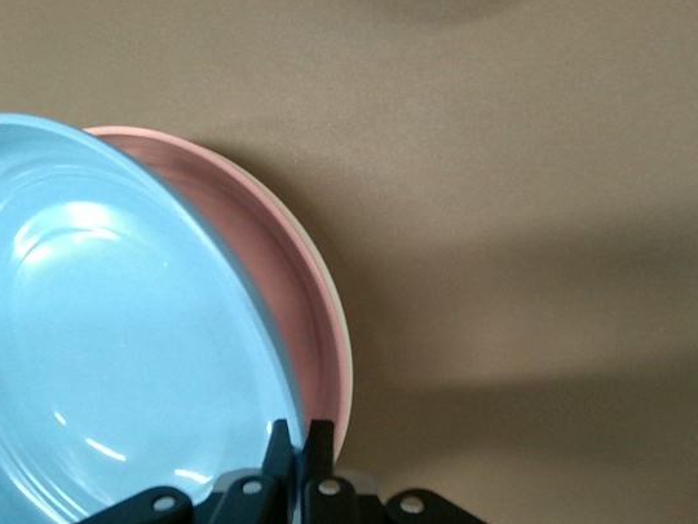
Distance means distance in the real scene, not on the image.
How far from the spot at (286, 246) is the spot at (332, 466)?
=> 10.6 centimetres
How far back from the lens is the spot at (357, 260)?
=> 22.2 centimetres
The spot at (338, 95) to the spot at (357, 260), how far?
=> 7.2 centimetres
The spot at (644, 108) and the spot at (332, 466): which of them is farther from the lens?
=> the spot at (644, 108)
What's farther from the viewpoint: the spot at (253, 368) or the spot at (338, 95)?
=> the spot at (338, 95)
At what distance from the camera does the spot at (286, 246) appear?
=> 21.5 centimetres
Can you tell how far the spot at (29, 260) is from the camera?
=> 19.6 centimetres
